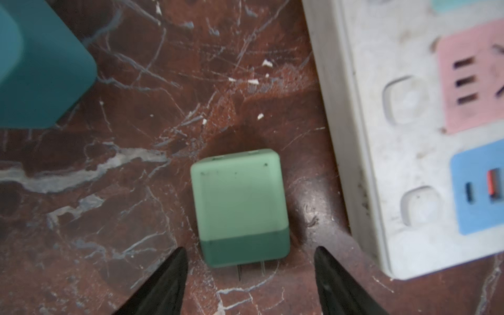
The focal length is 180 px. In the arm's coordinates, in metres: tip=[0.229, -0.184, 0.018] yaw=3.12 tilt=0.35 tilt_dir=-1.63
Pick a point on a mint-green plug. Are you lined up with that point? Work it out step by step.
Mint-green plug: at (237, 201)
Where the gripper would land: (249, 259)
Error right in the picture ~ -0.006 m
Error up in the picture ~ 0.034 m
Picture right, in the arm's axes = (cos(yaw), sin(yaw)) = (cos(3.12), sin(3.12)) = (-1.000, 0.022)
Picture up, in the arm's axes = (-sin(yaw), cos(yaw)) = (-0.022, -1.000)
Move = error right * picture right + error up * picture up = -0.006 * (-1.000, 0.022) + 0.034 * (-0.022, -1.000) = (0.005, -0.034) m
Goal = tip + move = (0.229, -0.184) + (0.005, -0.034) = (0.234, -0.218) m
Length of the move = sqrt(0.005**2 + (-0.034)**2) = 0.034 m
Lined up (within 0.02 m)? 0.034 >= 0.02, so no
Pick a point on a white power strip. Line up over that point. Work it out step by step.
White power strip: at (382, 136)
Where the gripper would land: (249, 259)
Error right in the picture ~ 0.052 m
Error up in the picture ~ 0.061 m
Picture right, in the arm's axes = (cos(yaw), sin(yaw)) = (cos(3.12), sin(3.12)) = (-1.000, 0.022)
Picture up, in the arm's axes = (-sin(yaw), cos(yaw)) = (-0.022, -1.000)
Move = error right * picture right + error up * picture up = 0.052 * (-1.000, 0.022) + 0.061 * (-0.022, -1.000) = (-0.053, -0.060) m
Goal = tip + move = (0.229, -0.184) + (-0.053, -0.060) = (0.176, -0.244) m
Length of the move = sqrt((-0.053)**2 + (-0.060)**2) = 0.080 m
Lined up to begin with (within 0.02 m)? 0.080 >= 0.02, so no
